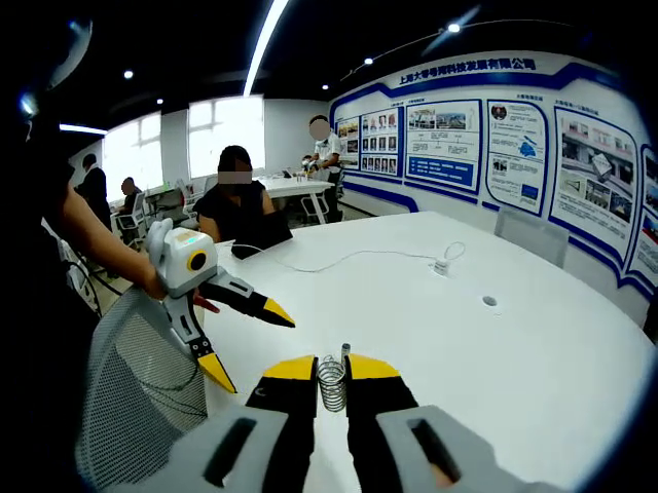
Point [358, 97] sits 315 centimetres from the camera.
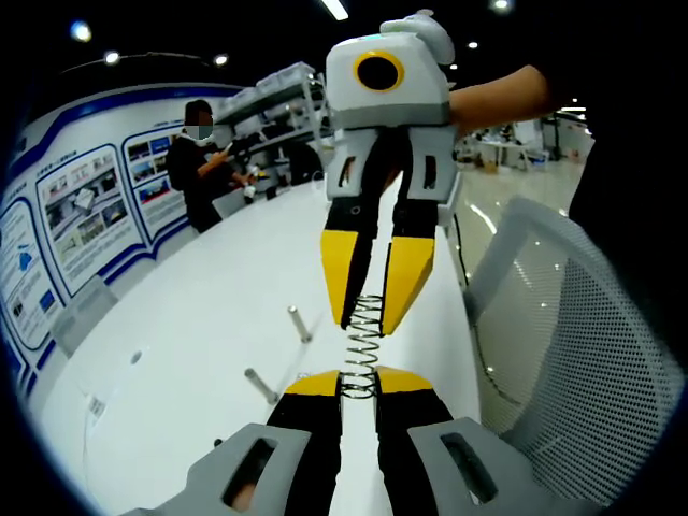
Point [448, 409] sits 17 centimetres from the camera.
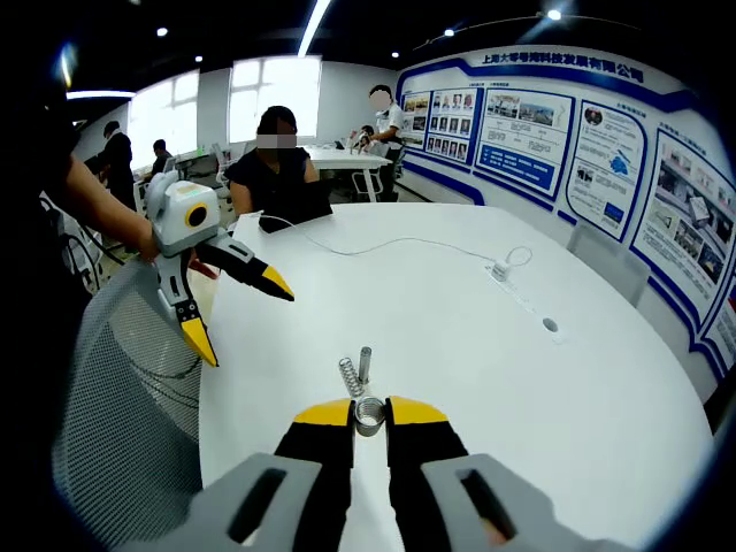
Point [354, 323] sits 36 centimetres from the camera.
